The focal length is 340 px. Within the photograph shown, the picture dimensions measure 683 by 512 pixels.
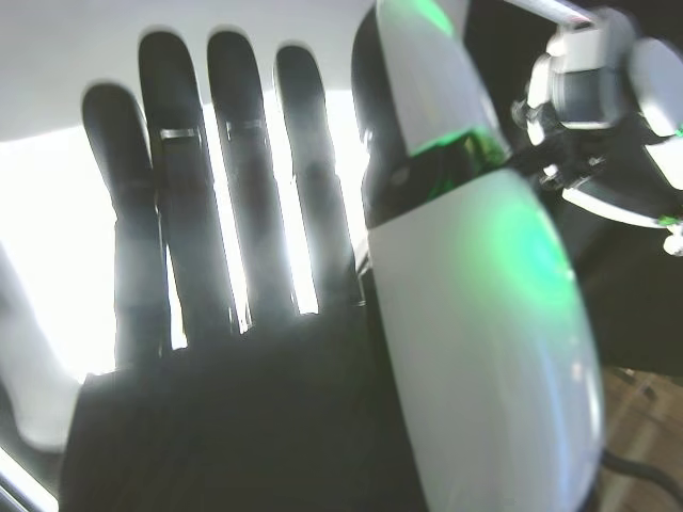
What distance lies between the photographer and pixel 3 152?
240 millimetres

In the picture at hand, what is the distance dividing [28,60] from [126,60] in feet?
0.214

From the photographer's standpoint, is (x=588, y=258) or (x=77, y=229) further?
(x=588, y=258)

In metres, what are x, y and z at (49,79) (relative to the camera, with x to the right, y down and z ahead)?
(-0.216, -0.144, 0.234)

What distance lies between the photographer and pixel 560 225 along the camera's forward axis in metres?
0.726

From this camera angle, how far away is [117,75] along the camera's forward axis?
262 mm

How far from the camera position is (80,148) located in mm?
276

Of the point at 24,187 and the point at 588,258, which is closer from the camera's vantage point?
the point at 24,187

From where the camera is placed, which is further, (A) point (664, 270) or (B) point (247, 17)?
(A) point (664, 270)

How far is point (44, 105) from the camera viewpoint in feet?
0.791

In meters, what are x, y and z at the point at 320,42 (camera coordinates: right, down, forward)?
(-0.025, -0.250, 0.357)

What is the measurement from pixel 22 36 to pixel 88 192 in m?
0.126

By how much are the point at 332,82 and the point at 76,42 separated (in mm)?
251

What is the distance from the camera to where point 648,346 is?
77.7 centimetres

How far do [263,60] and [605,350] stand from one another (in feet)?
3.119

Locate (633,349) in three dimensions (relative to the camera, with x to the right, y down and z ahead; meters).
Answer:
(0.700, 0.180, 0.788)

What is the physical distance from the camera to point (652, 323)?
0.755m

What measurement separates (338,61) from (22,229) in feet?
1.179

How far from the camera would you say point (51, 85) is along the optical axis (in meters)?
0.237

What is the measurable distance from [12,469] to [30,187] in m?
0.240

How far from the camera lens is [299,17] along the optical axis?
0.328 metres
